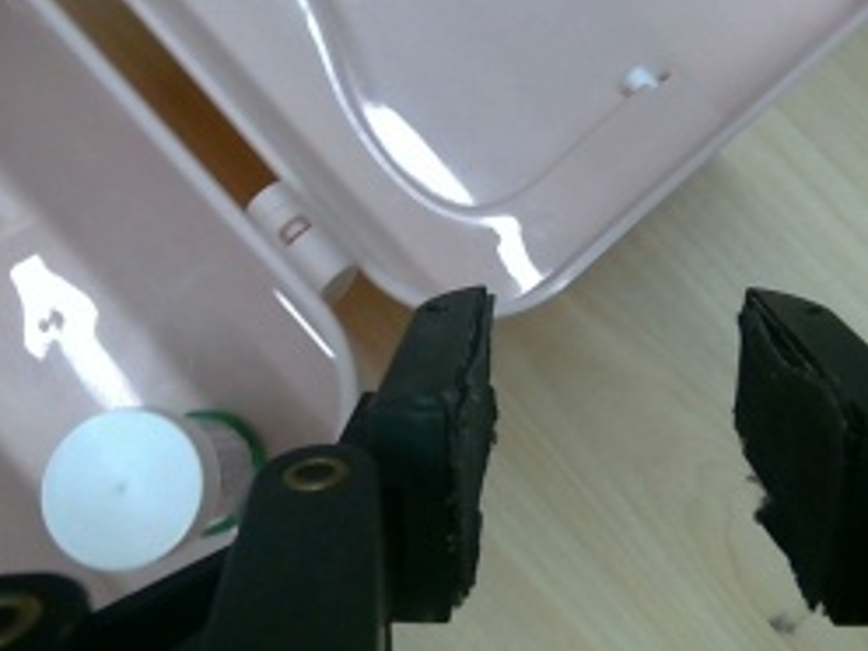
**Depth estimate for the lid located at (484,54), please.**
174 millimeters

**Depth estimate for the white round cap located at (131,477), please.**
188 millimeters

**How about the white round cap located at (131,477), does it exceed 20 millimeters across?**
yes

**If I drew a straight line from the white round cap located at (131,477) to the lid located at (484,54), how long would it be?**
135 millimeters

